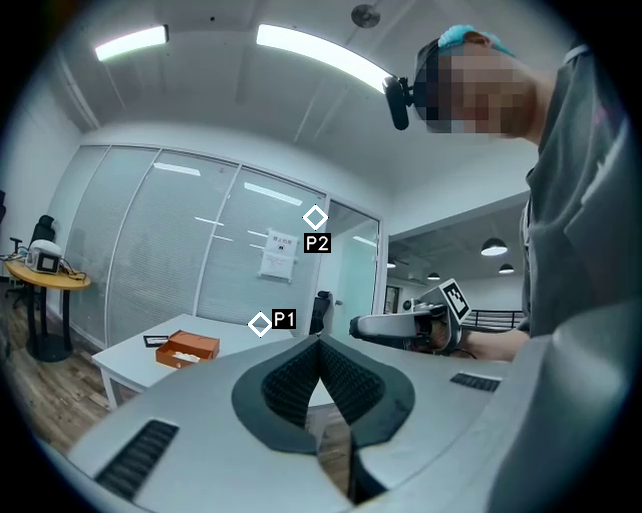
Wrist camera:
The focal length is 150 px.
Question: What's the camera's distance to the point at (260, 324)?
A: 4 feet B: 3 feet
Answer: A

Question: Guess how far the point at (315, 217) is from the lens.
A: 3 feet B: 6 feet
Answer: B

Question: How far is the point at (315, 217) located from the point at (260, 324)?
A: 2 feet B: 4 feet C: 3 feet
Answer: B

